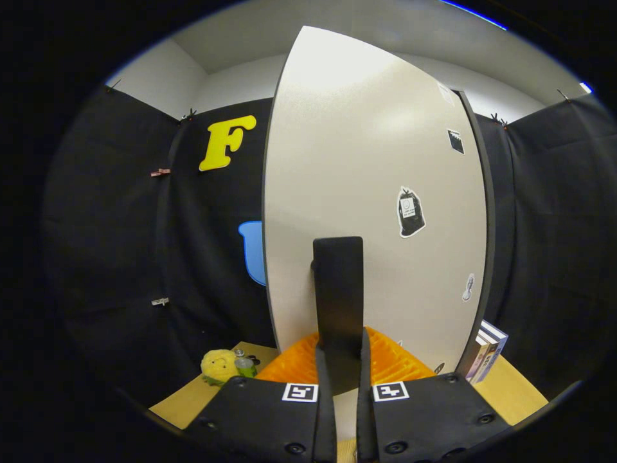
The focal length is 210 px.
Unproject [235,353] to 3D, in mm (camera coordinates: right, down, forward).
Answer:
(-236, 399, 495)

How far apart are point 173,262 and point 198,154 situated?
554 millimetres

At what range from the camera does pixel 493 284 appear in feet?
2.25

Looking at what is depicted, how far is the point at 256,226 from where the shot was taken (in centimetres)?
75.8

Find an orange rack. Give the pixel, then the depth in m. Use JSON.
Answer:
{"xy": [393, 363], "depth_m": 0.083}

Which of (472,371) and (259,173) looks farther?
(259,173)

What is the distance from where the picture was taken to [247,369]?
0.47m

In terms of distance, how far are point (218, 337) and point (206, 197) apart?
69.7 cm

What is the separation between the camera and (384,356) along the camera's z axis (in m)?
0.09

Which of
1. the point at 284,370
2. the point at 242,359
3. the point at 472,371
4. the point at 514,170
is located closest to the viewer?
the point at 284,370

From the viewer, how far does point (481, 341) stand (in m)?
0.31

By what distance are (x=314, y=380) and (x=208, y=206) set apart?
865 mm

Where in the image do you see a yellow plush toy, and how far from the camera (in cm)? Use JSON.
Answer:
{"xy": [218, 365], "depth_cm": 48.5}

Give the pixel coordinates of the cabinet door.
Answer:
(374, 193)

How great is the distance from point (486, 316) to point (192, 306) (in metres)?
1.41

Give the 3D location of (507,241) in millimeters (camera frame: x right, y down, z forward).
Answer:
(929, 43, 664)

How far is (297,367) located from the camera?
0.09 metres

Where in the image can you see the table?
(515, 392)

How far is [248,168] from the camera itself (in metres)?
0.78

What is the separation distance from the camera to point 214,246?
79.8 centimetres

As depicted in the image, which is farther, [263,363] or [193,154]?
[193,154]
